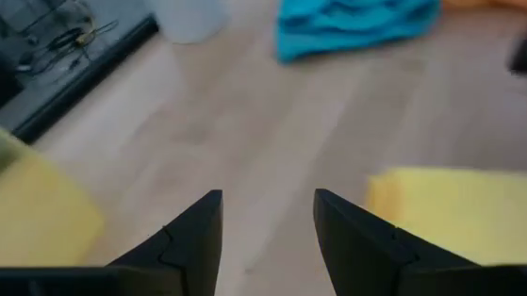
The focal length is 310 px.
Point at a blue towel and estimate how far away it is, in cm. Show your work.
Position in the image: (340, 13)
Endpoints: (278, 20), (436, 20)
Apparent size = 436 − 278 = 158 px
True size ≈ 16.3 cm
Distance from the camera = focal length × true size ÷ apparent size = 310 × 16.3 ÷ 158 = 32.0 cm
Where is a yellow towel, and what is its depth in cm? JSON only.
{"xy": [470, 210], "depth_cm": 20.3}
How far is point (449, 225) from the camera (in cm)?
20.0
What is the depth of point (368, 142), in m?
0.26
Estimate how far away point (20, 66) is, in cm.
227.4
